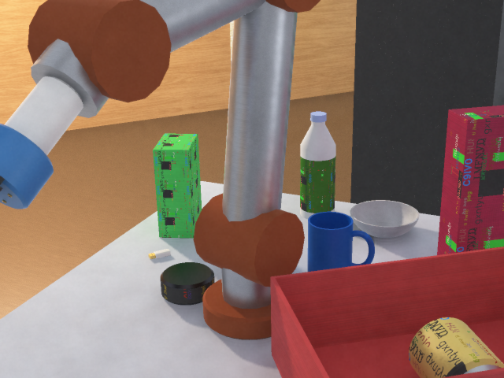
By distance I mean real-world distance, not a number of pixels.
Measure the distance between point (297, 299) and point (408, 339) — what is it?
0.177 meters

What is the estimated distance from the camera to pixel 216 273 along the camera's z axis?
3.983 feet

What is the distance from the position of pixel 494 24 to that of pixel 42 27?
1.571 meters

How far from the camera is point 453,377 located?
2.426 feet

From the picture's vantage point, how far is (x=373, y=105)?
7.436 ft

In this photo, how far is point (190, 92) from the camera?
437.0 centimetres

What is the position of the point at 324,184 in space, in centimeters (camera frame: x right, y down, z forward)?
(13.7, -0.8, 138.3)

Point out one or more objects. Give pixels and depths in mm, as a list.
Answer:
- bottle [317, 168]: 1370 mm
- bowl [384, 217]: 1390 mm

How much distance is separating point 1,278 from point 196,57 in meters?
2.191

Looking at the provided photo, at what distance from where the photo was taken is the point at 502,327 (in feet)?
3.399

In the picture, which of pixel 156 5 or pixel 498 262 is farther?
pixel 498 262

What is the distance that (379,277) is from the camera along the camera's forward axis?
0.981 m

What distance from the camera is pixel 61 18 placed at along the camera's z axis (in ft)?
2.536

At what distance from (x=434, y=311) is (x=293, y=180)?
2294 mm

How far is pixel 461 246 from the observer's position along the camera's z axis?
3.651 ft

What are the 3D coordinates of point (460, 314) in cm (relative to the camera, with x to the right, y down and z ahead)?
(29.7, 17.9, 103.5)

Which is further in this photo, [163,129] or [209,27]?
[163,129]

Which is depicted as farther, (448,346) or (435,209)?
(435,209)
